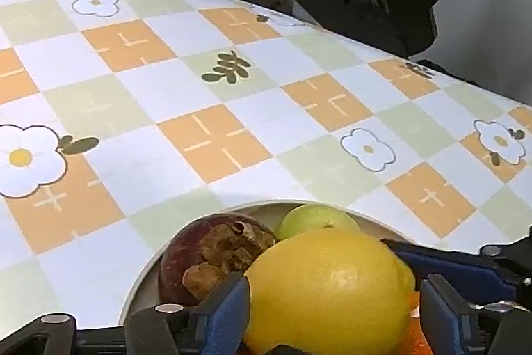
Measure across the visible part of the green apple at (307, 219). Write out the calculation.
Real span ≈ 3.6 cm
Edges: (280, 223), (350, 215)
Apparent span = √((350 - 280)² + (223 - 215)²) = 70 px
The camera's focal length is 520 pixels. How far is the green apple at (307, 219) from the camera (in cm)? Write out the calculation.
Distance = focal length × real span / apparent span = 520 × 3.6 / 70 = 26.7 cm
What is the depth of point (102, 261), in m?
0.238
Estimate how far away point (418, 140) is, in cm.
41.6
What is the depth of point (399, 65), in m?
0.499
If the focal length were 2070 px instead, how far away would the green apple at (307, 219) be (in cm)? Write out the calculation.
Distance = focal length × real span / apparent span = 2070 × 3.6 / 70 = 106.5 cm
